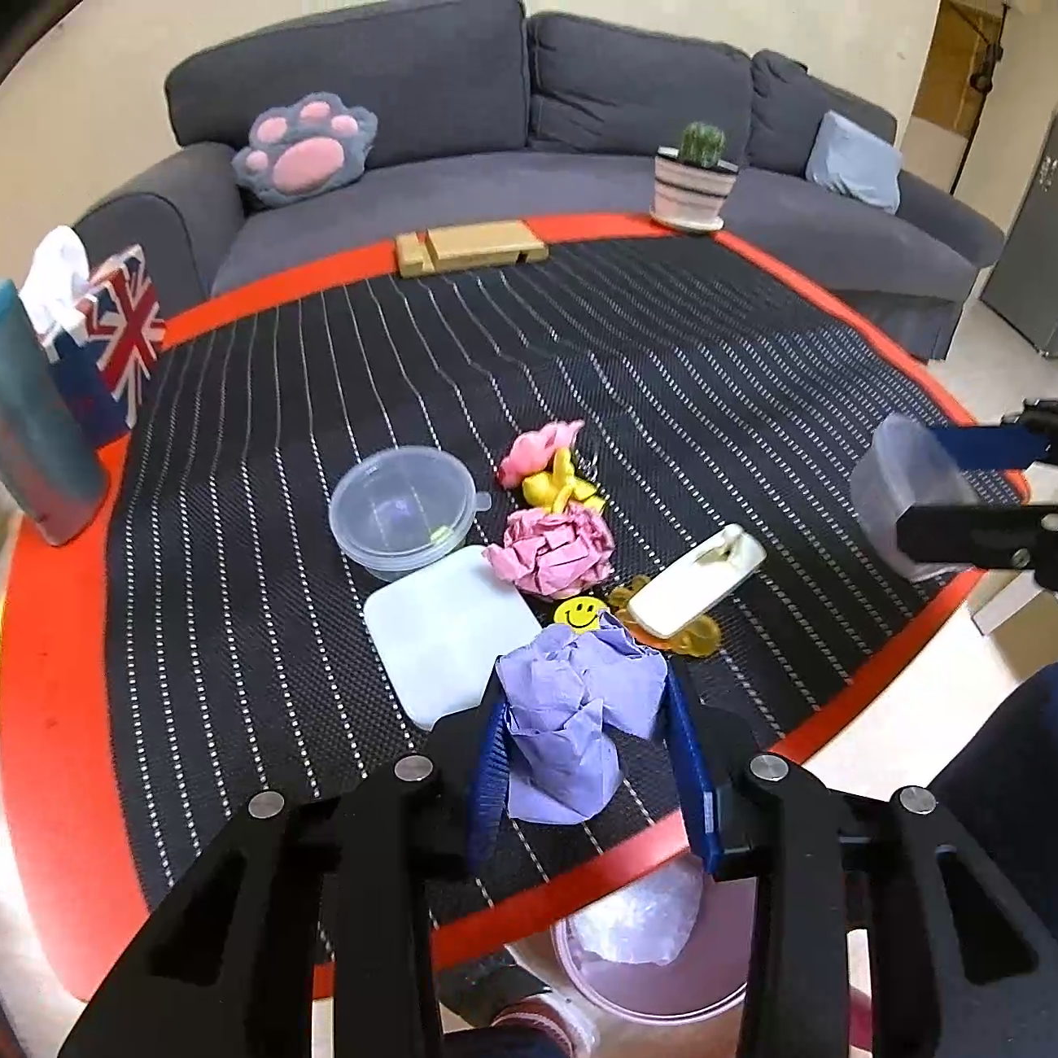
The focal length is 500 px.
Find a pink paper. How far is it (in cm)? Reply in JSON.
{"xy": [554, 556], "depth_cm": 17.0}
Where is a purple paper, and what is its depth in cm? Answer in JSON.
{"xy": [568, 684], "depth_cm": 10.0}
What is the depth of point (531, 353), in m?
0.290
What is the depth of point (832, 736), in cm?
17.5
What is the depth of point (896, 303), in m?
1.106
